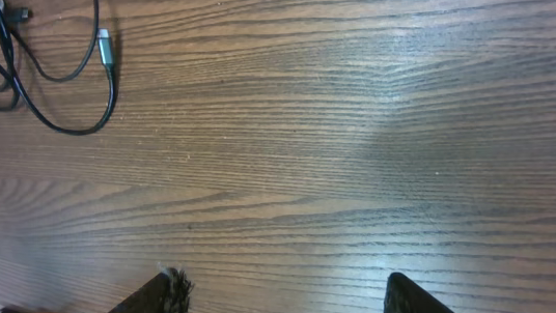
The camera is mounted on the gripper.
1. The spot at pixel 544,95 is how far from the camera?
Approximately 7.1 inches.
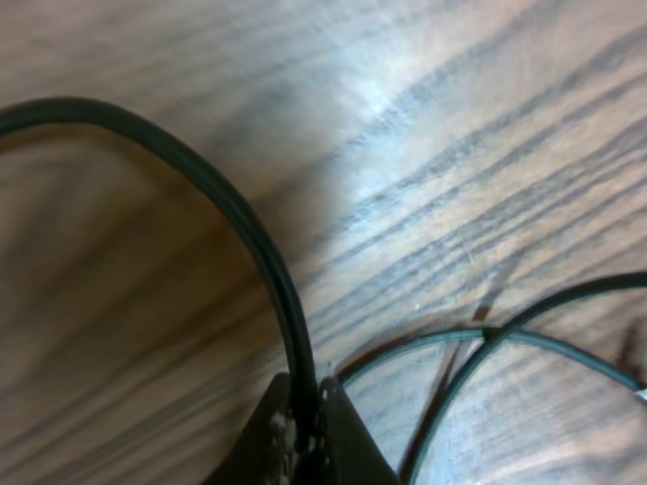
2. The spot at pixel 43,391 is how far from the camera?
Approximately 4.3 inches.
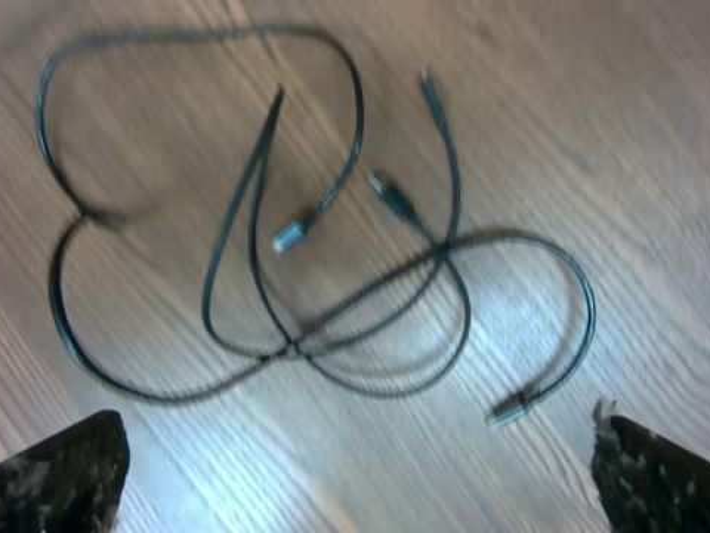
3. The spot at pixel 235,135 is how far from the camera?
Approximately 13.5 inches.
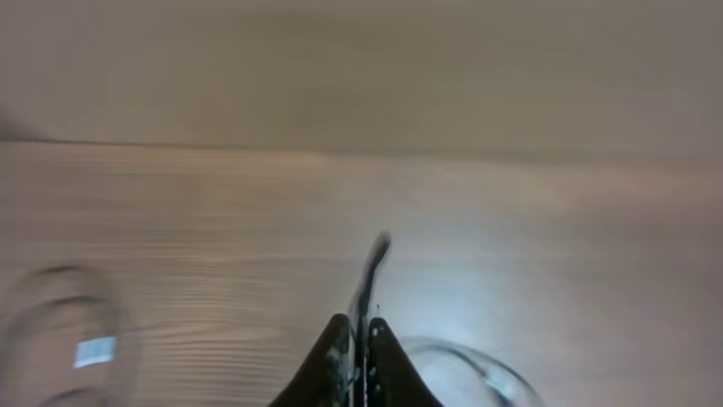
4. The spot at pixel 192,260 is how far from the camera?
Approximately 18.6 inches.
